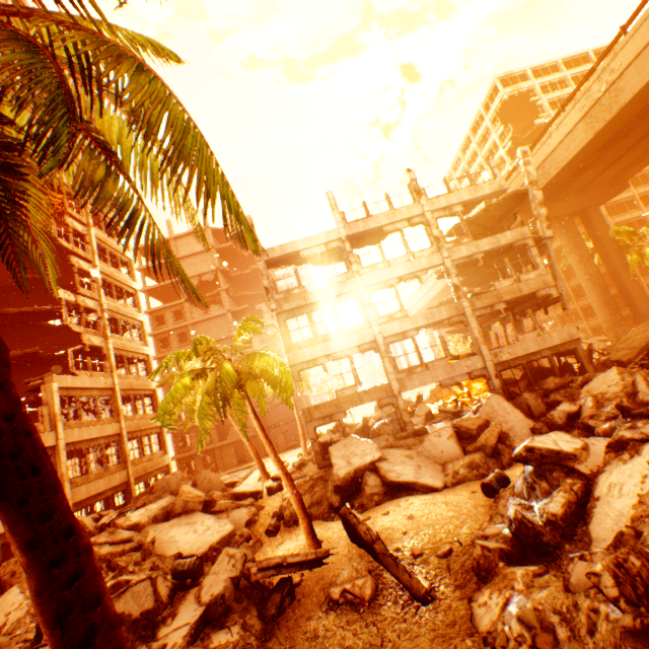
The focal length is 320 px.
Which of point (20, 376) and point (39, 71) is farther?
point (20, 376)

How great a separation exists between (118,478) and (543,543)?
870 inches

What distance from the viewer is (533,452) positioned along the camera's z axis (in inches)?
334

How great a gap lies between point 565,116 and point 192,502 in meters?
34.4

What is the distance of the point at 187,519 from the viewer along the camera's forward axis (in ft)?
48.1

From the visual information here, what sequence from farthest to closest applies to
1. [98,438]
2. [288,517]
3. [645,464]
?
1. [98,438]
2. [288,517]
3. [645,464]

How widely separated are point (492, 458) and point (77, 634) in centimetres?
1359

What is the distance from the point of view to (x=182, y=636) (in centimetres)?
763

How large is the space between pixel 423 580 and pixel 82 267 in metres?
26.3

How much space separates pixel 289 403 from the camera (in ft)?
42.0

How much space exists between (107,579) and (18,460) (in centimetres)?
1067

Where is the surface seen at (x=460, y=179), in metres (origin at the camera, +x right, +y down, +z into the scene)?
(29.13, -30.87, 69.31)

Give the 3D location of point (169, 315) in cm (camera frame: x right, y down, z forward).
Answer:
(-2013, -112, 4225)

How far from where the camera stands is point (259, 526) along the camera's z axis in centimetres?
1470

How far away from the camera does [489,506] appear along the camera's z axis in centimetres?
959

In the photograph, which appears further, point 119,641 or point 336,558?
point 336,558

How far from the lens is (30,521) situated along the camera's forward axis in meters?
2.08

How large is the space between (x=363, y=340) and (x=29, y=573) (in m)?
15.8

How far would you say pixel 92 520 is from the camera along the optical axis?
15391 millimetres

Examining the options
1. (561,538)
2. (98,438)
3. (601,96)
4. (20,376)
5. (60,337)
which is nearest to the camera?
(561,538)

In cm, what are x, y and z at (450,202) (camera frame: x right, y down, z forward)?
(733, -710, 1884)

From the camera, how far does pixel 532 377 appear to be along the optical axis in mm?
17969
